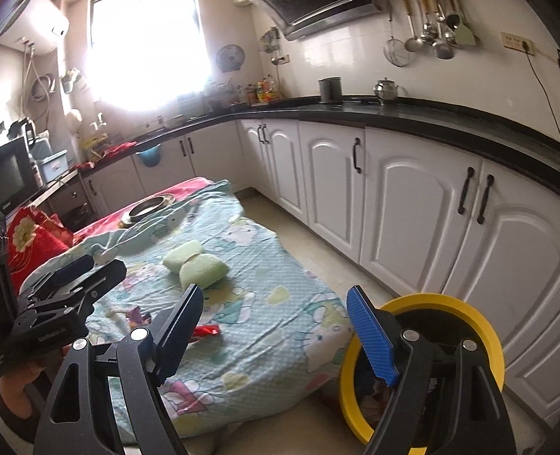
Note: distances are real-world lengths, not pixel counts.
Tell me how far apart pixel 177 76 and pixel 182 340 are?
7.616ft

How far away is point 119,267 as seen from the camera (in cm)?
14.5

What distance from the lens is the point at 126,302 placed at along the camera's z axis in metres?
0.325

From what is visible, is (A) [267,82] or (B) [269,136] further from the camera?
(A) [267,82]

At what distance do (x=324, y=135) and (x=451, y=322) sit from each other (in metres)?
0.775

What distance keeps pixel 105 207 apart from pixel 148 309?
1.527m

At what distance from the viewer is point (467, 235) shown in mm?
448

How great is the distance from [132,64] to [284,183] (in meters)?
1.890

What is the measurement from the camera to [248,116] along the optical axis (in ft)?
4.449

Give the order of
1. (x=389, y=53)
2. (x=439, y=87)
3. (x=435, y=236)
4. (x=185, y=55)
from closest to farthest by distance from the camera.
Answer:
(x=435, y=236)
(x=439, y=87)
(x=389, y=53)
(x=185, y=55)

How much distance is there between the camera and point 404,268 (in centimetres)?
71.5

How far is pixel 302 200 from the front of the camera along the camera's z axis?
1211 mm

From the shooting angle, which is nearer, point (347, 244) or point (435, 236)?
point (435, 236)

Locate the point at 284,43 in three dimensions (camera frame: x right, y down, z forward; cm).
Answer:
(4.9, -158.5, 148.4)

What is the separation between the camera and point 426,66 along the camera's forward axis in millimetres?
705

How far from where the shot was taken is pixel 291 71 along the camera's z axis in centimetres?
160.6

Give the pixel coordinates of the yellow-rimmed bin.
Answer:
[477,321]

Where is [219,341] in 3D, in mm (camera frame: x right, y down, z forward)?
(-78, 147, 259)
